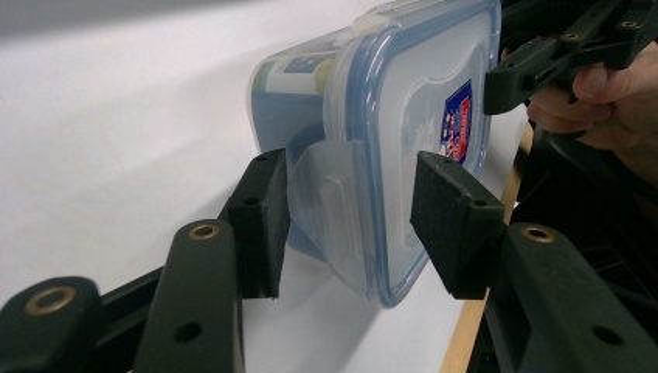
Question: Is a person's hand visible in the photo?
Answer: Yes, at the upper right.

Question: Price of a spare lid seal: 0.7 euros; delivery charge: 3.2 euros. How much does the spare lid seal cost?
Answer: The spare lid seal costs 0.7 euros.

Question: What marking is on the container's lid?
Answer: The lid has a blue and red label with some white on it.

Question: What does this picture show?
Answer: A plastic container with a lid lies on its side on a white surface between black gripper fingers, with another black gripper and a hand at the upper right.

Question: What distance is the point located at column 329, row 210 from the camera at in cm?
Answer: around 11.0 cm

Question: How far off is point column 467, row 339 from whoever took this picture in cm?
Answer: around 18.3 cm

Question: Give the depth of point column 343, row 241 relative to the camera. I need it in cm.
Answer: around 11.2 cm

Question: Distance of point column 200, row 233 relative to the point located at column 329, row 210 in cm?
Answer: around 4.5 cm

